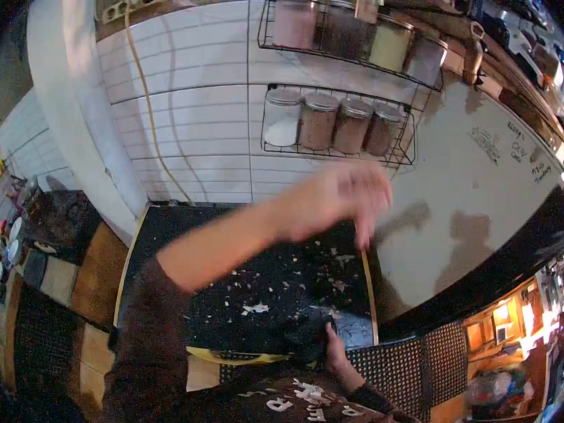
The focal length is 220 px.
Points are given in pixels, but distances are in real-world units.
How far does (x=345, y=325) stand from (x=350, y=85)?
73.5 centimetres

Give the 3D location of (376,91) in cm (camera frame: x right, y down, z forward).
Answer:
(28.3, -36.6, 53.5)

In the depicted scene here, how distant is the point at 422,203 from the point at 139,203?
1133 millimetres

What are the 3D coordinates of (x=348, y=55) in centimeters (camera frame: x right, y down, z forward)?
(15.1, -36.1, 38.8)

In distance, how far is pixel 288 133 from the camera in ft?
1.818

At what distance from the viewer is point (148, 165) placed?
0.743 metres

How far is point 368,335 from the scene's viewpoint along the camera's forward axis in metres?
0.581

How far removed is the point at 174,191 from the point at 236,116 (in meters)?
0.454

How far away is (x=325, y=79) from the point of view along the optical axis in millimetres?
523

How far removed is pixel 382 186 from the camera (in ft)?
0.649

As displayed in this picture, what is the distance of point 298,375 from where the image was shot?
0.513 metres

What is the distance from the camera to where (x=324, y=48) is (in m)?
0.380

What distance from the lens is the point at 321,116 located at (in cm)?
49.5

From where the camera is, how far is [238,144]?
0.699 metres

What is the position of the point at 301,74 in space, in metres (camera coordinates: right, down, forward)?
(0.053, -0.382, 0.513)

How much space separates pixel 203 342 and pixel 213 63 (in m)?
0.815
